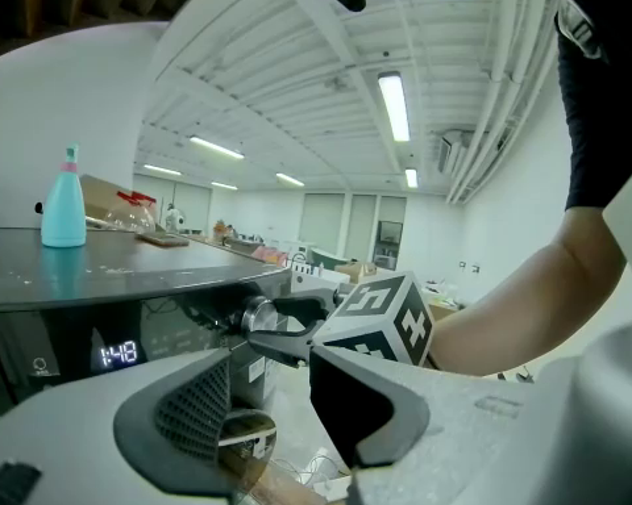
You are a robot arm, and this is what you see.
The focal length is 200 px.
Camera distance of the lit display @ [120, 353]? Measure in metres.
Approximately 0.106 m
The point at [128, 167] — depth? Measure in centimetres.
Approximately 121.7 cm
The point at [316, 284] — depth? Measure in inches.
Approximately 126.1 in
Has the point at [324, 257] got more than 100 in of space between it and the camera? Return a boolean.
True
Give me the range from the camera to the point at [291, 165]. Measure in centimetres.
Approximately 484.9 cm
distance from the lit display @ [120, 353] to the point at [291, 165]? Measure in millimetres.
Approximately 5326 mm
